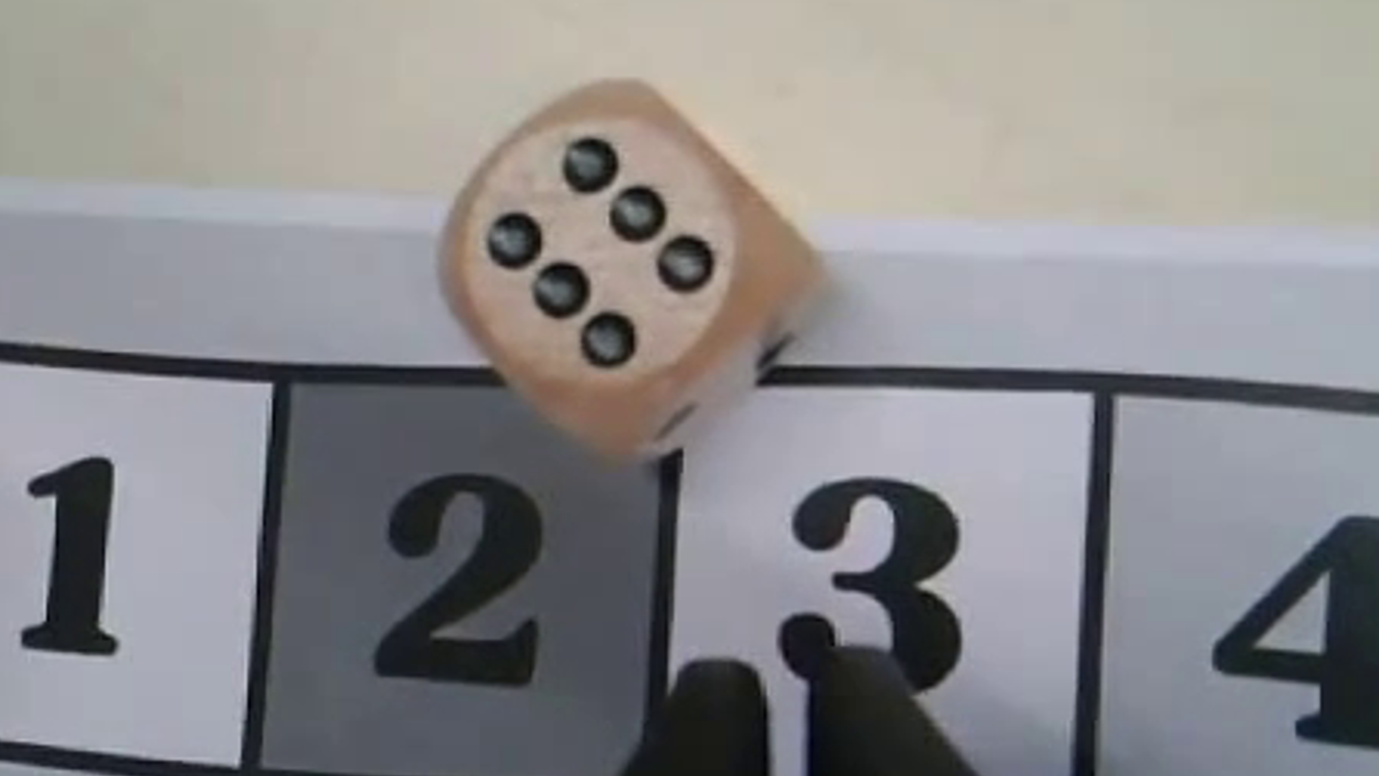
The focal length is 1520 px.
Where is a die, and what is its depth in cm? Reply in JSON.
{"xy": [626, 279], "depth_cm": 13.7}
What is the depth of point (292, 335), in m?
0.176
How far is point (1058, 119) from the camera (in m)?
0.162
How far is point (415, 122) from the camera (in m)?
0.175
